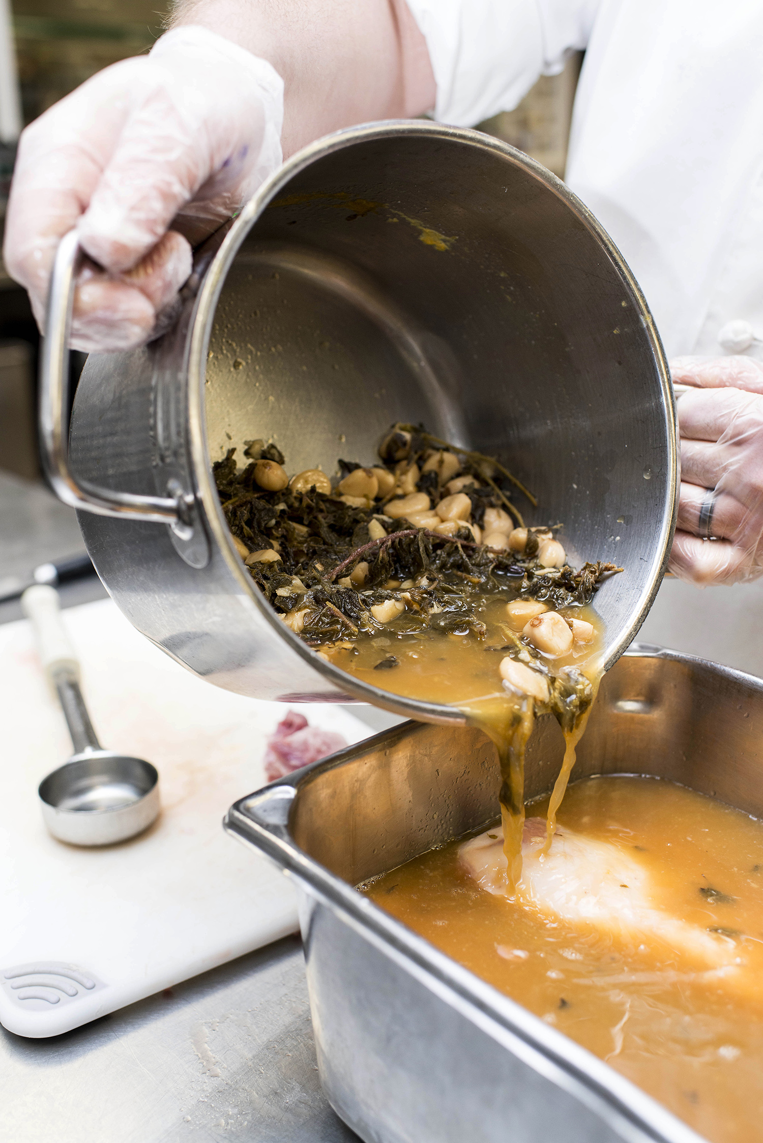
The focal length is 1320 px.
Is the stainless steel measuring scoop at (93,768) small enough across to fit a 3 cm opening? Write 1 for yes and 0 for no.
0
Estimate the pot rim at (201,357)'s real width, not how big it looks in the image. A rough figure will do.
About 24 cm.
